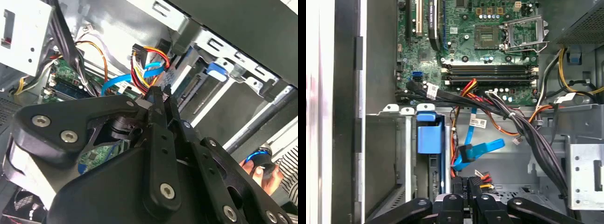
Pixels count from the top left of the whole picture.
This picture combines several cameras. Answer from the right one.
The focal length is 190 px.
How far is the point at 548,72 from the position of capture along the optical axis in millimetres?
310

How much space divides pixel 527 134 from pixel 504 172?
0.12 meters

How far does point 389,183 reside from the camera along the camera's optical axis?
0.939ft

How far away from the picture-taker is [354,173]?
0.16 meters

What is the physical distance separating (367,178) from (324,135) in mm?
193

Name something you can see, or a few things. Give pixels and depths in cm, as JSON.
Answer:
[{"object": "motherboard", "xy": [492, 47], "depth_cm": 31.9}, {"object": "disk", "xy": [426, 135], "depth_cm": 17.7}]

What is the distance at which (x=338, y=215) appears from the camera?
0.16 m

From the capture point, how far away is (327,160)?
341 mm

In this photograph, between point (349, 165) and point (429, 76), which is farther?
point (429, 76)

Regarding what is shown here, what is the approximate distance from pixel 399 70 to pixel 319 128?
191 millimetres

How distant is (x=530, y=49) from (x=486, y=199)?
10.50 inches

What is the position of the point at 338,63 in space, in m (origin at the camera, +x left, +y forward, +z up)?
(0.103, 0.164, 0.045)

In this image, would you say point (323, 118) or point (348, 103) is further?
point (323, 118)

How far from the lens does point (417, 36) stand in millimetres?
321

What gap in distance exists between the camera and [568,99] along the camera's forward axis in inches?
8.95

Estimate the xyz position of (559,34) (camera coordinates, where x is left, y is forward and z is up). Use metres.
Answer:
(-0.151, 0.261, 0.114)

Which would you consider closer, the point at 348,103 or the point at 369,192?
the point at 348,103

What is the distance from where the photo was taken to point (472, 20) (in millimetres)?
322
